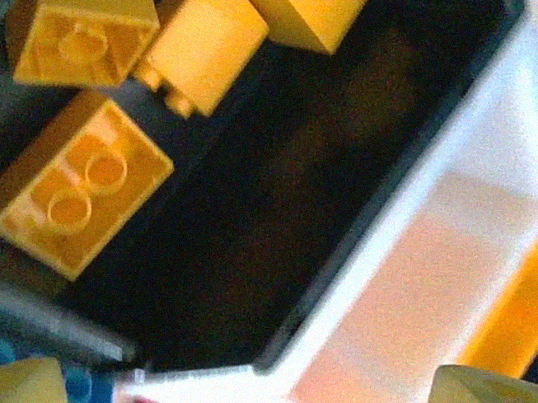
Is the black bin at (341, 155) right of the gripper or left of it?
right
